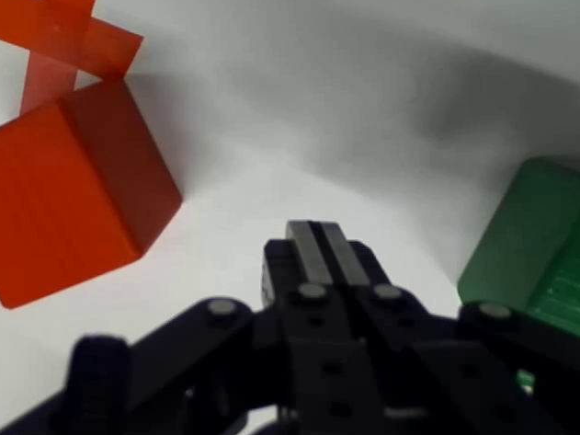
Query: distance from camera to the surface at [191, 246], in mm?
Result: around 222 mm
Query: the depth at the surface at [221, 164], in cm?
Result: around 21.1 cm
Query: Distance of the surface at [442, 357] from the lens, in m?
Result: around 0.105 m
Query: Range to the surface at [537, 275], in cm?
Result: around 16.6 cm
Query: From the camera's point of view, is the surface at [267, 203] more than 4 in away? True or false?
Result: true
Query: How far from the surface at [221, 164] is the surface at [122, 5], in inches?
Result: around 2.4 in
